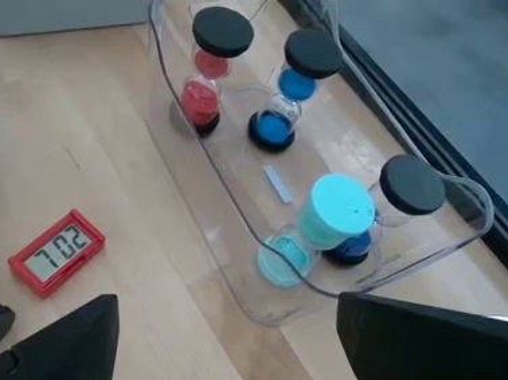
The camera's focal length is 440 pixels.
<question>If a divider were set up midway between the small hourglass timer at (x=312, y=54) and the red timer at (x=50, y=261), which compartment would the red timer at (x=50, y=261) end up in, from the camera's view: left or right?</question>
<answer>Left</answer>
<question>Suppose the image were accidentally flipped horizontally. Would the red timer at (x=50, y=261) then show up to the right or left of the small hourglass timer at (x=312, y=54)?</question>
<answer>Right</answer>
